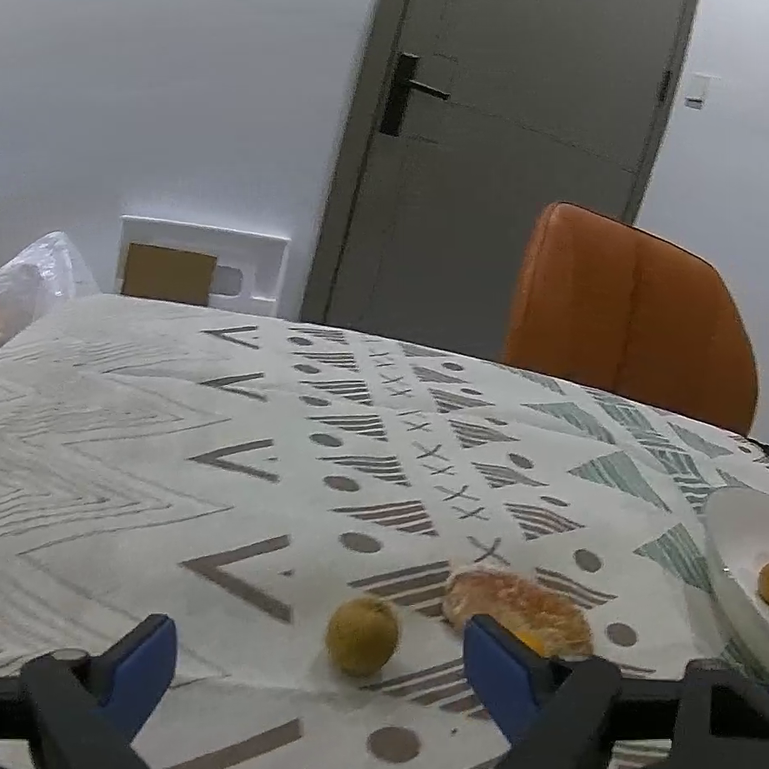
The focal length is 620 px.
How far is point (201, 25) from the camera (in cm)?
125.1
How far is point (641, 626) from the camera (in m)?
0.270
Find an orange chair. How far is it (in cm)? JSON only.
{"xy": [634, 314], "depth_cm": 78.7}
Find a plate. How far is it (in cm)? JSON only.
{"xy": [746, 543], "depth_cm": 33.2}
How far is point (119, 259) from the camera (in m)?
1.537
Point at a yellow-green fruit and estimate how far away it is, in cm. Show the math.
Location: (363, 636)
Edge pixels: (334, 670), (388, 603)
Apparent span = √((388 − 334)² + (670 − 603)²) = 86 px
Actual span ≈ 3.0 cm
Depth = focal length × actual span / apparent span = 620 × 3.0 / 86 = 21.6 cm
